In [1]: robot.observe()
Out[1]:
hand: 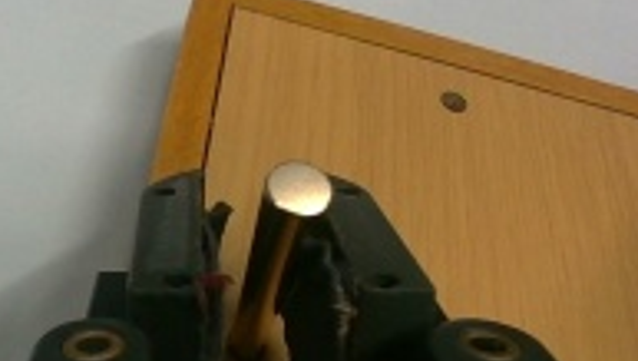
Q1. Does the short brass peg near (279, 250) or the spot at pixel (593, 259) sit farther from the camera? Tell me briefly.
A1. Probably the spot at pixel (593, 259).

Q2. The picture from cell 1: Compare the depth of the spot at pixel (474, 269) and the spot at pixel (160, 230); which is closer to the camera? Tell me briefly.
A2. It's the spot at pixel (160, 230).

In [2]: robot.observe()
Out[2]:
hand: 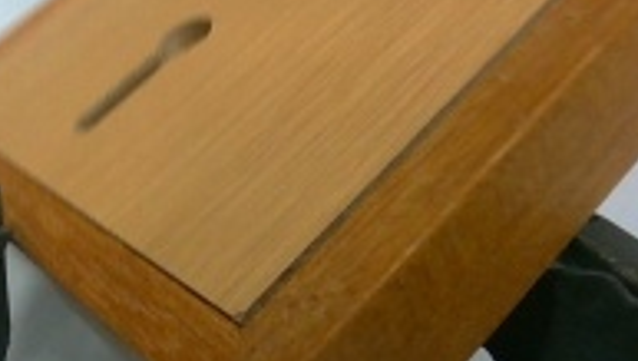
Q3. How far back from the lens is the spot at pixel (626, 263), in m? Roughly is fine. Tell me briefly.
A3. It's 0.08 meters away.

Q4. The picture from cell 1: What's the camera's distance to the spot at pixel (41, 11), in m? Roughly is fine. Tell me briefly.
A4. 0.17 meters, roughly.

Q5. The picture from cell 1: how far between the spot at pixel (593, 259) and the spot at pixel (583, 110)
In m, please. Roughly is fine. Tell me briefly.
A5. Around 0.05 meters.

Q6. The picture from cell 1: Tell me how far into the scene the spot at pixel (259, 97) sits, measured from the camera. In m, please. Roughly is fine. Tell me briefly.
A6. It's roughly 0.17 meters from the lens.

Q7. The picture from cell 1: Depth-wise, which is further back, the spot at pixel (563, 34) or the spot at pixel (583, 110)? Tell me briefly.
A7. The more distant is the spot at pixel (563, 34).

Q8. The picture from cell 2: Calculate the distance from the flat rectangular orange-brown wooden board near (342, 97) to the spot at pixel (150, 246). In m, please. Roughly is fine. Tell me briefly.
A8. That's roughly 0.03 meters.

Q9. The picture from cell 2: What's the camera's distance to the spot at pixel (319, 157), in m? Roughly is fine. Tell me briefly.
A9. The depth is 0.08 meters.

